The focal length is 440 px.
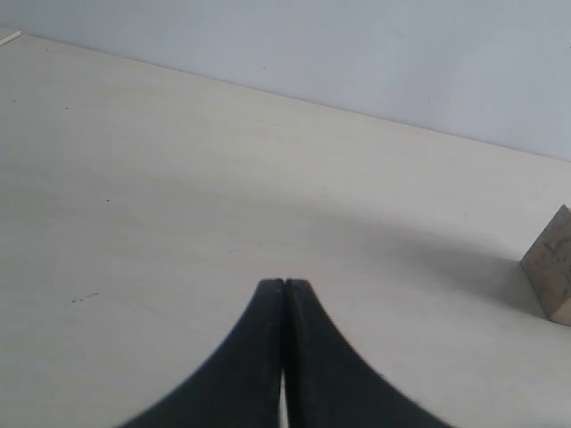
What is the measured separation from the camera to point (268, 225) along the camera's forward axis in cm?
42.6

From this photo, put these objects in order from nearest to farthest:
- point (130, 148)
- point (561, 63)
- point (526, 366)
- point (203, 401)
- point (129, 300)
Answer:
point (203, 401)
point (129, 300)
point (526, 366)
point (130, 148)
point (561, 63)

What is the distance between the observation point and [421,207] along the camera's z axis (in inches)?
20.23

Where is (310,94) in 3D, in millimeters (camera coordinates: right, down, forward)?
(42, -156, 682)

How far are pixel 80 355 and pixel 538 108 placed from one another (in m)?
0.684

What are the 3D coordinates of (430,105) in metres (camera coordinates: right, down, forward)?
(0.226, -0.137, 0.679)

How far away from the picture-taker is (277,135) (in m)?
0.577

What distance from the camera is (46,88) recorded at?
0.545 m

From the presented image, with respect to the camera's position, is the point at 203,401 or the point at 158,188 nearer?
the point at 203,401

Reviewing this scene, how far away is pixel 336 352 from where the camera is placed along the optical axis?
8.1 cm

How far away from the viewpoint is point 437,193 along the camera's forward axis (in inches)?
21.54

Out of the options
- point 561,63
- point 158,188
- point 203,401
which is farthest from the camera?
point 561,63

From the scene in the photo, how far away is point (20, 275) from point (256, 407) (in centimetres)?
32.1

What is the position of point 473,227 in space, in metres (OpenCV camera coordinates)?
(0.216, 0.038, 0.503)

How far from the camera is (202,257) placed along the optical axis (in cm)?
37.3

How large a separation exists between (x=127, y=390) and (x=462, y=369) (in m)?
0.243

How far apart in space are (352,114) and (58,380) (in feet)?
1.772

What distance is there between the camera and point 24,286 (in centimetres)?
31.4

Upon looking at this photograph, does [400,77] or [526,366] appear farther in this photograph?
[400,77]

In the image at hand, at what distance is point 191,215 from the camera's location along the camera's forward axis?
0.414m

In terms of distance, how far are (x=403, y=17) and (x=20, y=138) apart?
492mm

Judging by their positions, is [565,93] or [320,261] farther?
[565,93]

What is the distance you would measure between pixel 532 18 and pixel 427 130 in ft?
0.657
